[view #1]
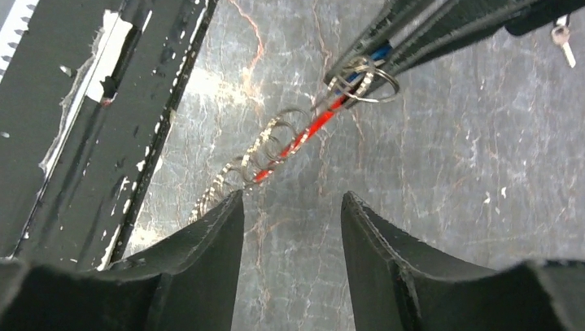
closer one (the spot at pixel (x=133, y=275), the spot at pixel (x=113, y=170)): the spot at pixel (x=133, y=275)
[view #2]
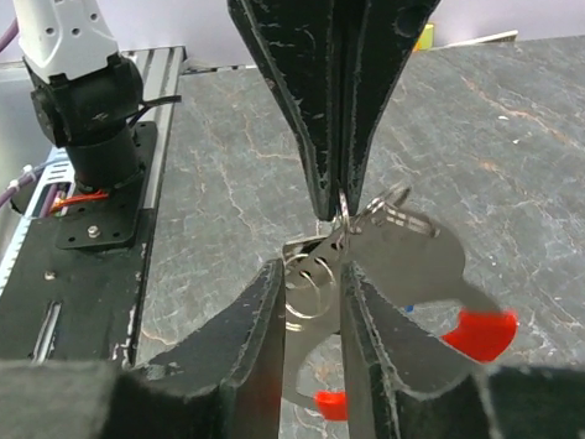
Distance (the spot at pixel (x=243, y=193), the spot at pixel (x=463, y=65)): 36 centimeters
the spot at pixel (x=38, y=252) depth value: 49 centimeters
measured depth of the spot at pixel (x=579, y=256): 44 centimeters
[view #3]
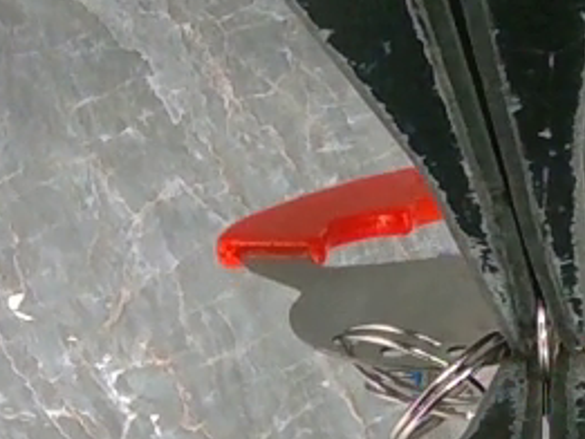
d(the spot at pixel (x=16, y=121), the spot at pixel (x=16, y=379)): 11 centimeters
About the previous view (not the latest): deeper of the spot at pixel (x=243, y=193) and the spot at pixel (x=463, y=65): the spot at pixel (x=463, y=65)
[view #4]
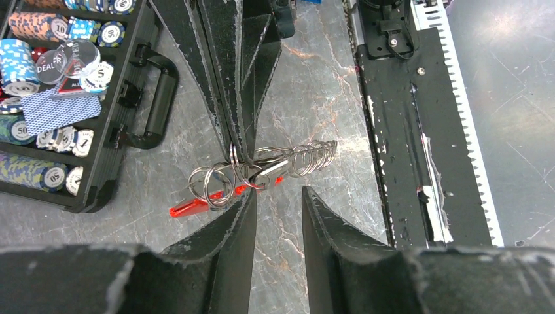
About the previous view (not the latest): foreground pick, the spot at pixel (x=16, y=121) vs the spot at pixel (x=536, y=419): the spot at pixel (x=536, y=419)
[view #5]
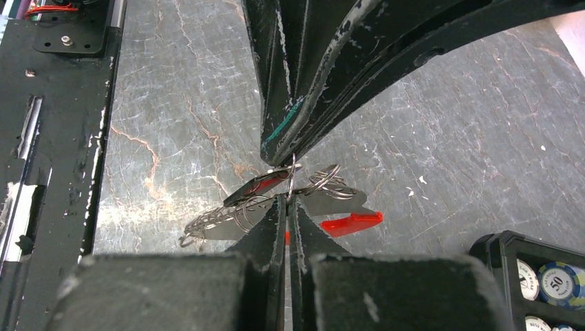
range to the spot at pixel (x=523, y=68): 47 centimeters
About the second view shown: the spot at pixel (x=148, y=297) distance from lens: 45 centimeters
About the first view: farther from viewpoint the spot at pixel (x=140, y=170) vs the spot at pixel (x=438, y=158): the spot at pixel (x=438, y=158)
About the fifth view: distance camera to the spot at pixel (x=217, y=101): 35 centimeters
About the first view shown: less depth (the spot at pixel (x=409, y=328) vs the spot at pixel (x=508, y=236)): the spot at pixel (x=409, y=328)
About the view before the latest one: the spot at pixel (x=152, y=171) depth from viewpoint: 41 centimeters
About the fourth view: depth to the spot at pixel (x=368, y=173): 37 centimeters
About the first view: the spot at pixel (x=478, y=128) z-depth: 38 centimeters
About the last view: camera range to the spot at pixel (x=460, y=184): 36 centimeters
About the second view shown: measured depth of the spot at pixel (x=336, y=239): 17 centimeters
